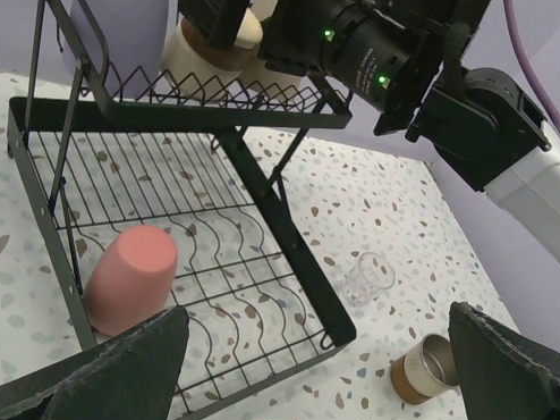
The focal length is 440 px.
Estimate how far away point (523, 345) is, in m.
0.102
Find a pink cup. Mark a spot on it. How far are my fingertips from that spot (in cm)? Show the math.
Where the fingertips would meet: pixel (319, 311), depth: about 14.8 cm
Pink cup: pixel (134, 275), depth: about 38.2 cm
Ahead = object depth - fingertip depth = 38.2 - 14.8 = 23.4 cm
Right of the fingertips: about -17.4 cm
Down from the fingertips: about 0.7 cm
Distance = sqrt(ahead^2 + right^2 + down^2) = sqrt(23.4^2 + (-17.4)^2 + 0.7^2) = 29.2 cm
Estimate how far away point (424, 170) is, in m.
1.074
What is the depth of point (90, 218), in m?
0.529
